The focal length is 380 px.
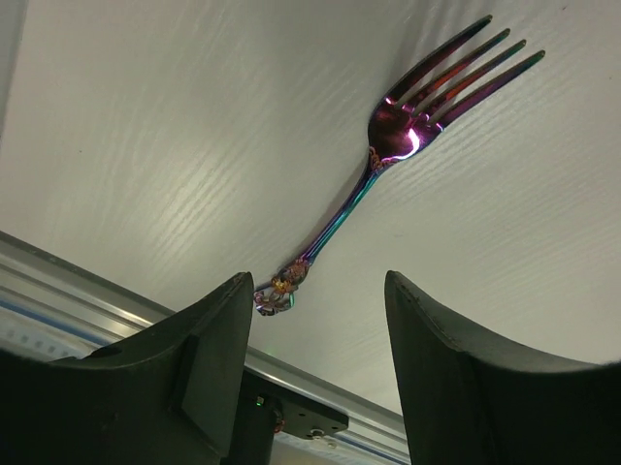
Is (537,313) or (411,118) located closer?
(411,118)

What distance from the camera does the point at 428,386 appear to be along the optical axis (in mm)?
89

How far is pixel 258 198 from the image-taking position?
0.598 feet

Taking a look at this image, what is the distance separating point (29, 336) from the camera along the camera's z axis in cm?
31.6

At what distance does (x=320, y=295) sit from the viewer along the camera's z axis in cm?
23.3

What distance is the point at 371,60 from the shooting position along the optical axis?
131 mm

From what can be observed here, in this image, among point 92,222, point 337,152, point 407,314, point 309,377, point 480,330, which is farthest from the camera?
point 309,377

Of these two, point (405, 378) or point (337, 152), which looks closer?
point (405, 378)

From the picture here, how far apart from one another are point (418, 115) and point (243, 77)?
0.067 meters

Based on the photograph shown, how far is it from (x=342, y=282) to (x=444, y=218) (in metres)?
0.072

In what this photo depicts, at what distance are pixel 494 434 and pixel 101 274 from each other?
0.249m

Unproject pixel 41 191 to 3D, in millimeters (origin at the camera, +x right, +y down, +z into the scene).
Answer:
(-144, -22, 196)

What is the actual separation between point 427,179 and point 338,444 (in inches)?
14.51

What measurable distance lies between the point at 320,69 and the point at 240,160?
5.5cm

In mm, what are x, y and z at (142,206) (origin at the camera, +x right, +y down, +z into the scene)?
(-90, -14, 196)

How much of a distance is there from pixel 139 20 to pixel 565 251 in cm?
20.8

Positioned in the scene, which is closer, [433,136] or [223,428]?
[223,428]

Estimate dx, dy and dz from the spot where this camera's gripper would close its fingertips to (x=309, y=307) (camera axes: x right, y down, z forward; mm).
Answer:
(-5, 29, 94)

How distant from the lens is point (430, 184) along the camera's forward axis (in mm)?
165

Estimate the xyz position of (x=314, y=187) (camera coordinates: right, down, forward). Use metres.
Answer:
(0.000, -0.021, 0.173)

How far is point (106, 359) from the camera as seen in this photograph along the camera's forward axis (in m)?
0.066

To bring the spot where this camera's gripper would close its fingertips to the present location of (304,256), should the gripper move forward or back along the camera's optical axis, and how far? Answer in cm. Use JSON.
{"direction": "forward", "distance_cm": 5.4}

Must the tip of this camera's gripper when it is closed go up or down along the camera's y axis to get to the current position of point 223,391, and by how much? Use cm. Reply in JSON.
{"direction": "down", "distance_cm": 2.5}

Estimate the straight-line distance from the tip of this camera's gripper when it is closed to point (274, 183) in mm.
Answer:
53

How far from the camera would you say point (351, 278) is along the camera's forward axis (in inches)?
8.54

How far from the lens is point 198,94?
148mm

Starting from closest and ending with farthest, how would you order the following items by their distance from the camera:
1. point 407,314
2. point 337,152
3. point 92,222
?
point 407,314
point 337,152
point 92,222
